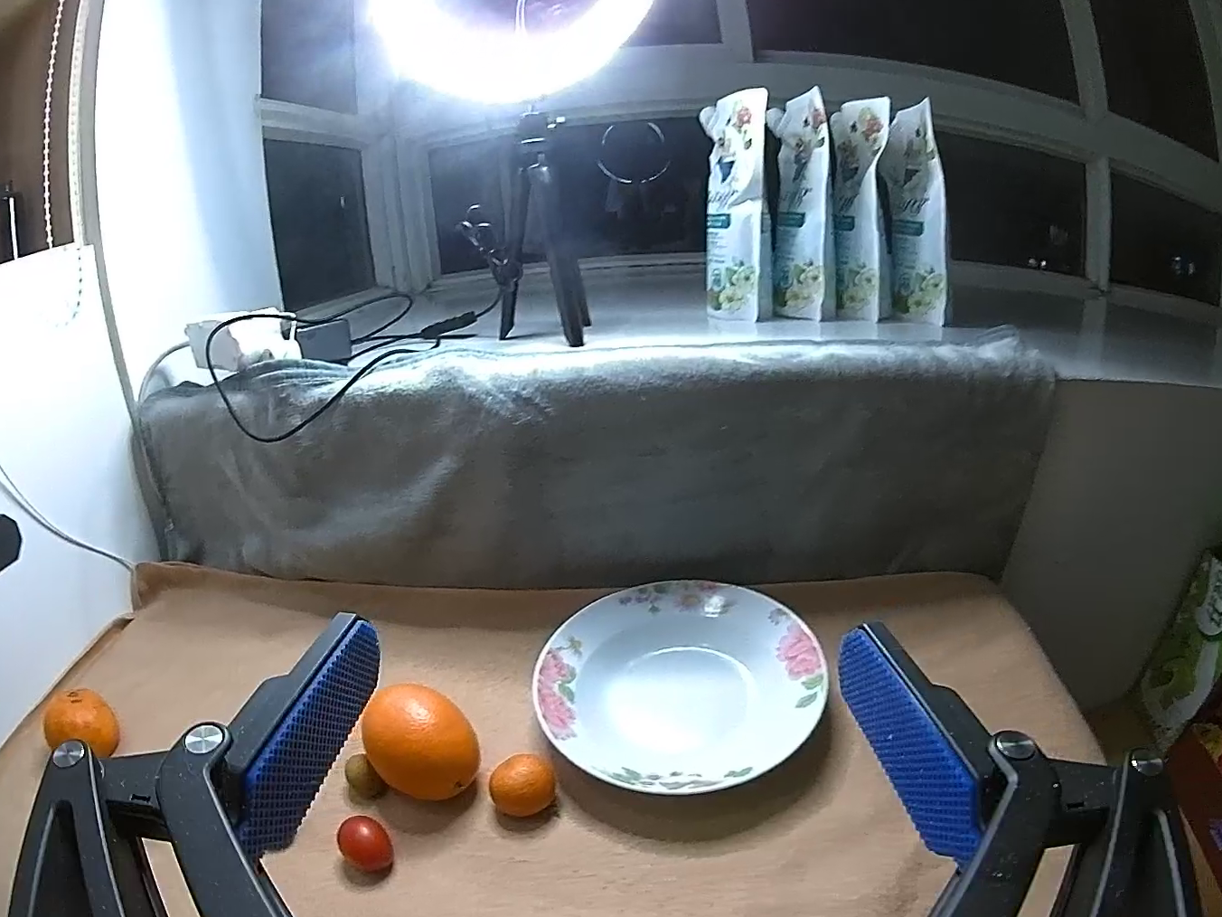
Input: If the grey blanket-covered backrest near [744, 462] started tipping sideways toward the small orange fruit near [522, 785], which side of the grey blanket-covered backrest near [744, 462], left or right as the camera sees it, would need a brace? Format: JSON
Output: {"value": "left"}
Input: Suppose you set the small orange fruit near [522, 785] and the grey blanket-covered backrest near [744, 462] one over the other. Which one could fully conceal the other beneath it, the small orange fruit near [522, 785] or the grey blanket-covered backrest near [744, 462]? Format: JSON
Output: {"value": "the grey blanket-covered backrest"}
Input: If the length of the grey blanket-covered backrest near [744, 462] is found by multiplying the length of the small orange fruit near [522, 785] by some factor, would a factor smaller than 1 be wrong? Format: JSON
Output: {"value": "yes"}
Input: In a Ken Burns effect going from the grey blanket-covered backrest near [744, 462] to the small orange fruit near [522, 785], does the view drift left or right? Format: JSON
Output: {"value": "left"}
